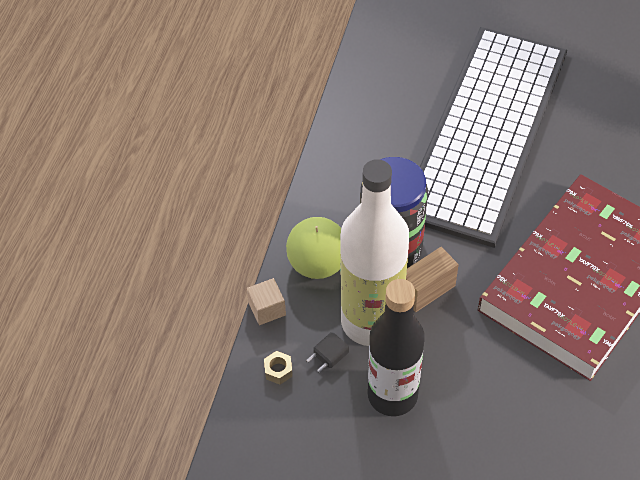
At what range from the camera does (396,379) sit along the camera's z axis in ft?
4.301

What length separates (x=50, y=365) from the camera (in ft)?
7.145

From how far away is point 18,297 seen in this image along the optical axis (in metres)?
2.262

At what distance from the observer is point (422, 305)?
4.807 feet

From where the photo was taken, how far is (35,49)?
2.624 meters

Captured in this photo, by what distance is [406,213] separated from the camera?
140.0 centimetres

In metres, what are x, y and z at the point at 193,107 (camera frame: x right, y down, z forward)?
(-0.270, -0.282, 2.522)

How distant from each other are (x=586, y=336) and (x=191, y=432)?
2.982ft

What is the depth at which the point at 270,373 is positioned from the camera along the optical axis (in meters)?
1.404

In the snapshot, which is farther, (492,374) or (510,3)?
(510,3)

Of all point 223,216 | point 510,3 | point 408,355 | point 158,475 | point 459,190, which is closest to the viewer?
point 408,355

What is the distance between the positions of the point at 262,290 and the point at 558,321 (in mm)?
359

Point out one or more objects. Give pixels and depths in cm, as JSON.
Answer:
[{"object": "block", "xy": [266, 301], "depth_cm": 143.8}]

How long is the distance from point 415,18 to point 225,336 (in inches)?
29.62

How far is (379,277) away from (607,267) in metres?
0.324

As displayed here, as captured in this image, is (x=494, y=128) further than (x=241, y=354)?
Yes

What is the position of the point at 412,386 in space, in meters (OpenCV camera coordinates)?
(0.105, 0.166, 1.340)

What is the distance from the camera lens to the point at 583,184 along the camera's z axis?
1532 mm
